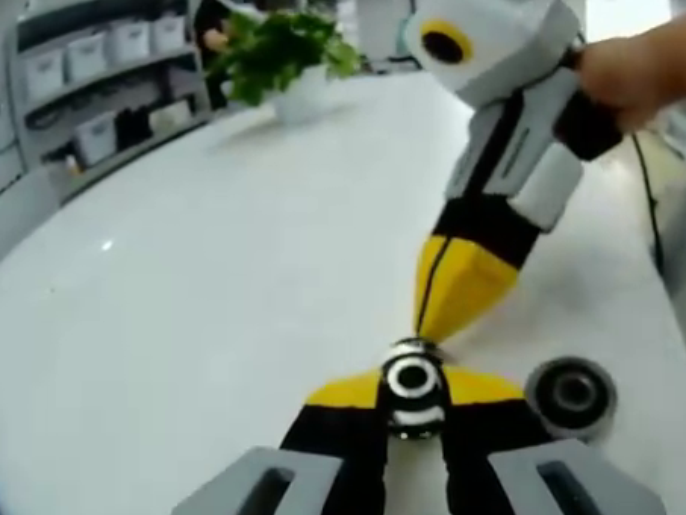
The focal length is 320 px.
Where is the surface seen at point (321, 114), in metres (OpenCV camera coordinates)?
(-0.064, -0.358, 0.759)

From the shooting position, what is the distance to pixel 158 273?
0.900ft

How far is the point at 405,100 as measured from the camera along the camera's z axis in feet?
2.490

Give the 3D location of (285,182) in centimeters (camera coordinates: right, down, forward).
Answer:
(-7.4, -9.2, 39.2)

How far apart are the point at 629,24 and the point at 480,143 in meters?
5.561

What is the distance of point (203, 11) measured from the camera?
110.2cm

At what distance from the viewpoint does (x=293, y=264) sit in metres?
0.245

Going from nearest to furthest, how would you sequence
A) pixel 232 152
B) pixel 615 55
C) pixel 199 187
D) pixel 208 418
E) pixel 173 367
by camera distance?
pixel 615 55 < pixel 208 418 < pixel 173 367 < pixel 199 187 < pixel 232 152

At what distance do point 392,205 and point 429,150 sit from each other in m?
0.159

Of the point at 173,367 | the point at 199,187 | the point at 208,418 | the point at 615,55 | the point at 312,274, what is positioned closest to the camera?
the point at 615,55

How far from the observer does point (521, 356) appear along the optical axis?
0.138m

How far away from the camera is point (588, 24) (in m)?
2.694

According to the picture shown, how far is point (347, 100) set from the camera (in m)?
0.890

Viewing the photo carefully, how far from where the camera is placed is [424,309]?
14.0cm

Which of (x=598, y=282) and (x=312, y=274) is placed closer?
(x=598, y=282)

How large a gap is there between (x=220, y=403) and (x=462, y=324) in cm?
13.2

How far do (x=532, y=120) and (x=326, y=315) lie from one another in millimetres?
154

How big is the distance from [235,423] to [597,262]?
0.244 metres

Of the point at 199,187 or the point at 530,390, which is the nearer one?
the point at 530,390

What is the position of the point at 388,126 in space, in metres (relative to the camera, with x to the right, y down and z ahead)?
(0.077, -0.237, 0.545)

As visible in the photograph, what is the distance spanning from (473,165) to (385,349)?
106 millimetres

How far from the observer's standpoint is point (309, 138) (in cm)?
56.1
